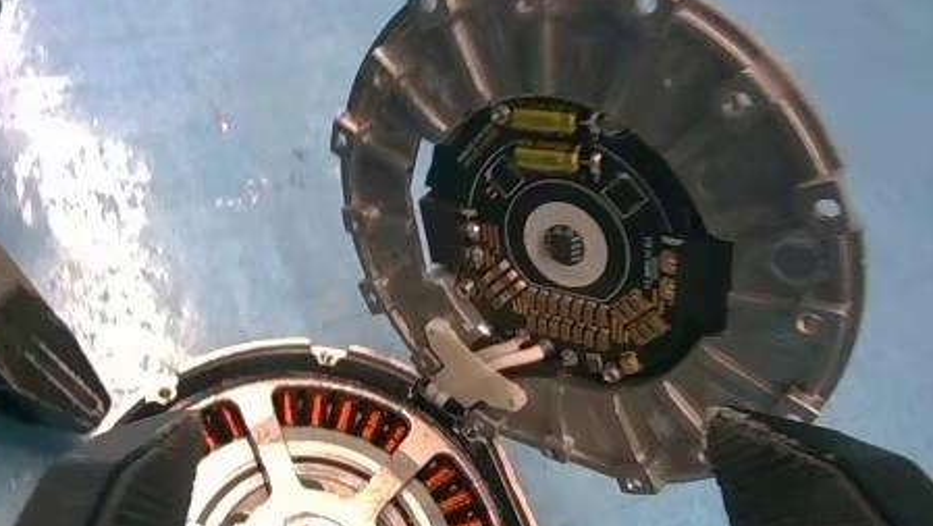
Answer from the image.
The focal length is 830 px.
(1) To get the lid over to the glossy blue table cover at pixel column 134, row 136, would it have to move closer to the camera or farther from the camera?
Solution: farther
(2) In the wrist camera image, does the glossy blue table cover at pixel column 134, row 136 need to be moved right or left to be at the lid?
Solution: right
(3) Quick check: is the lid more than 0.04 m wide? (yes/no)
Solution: yes
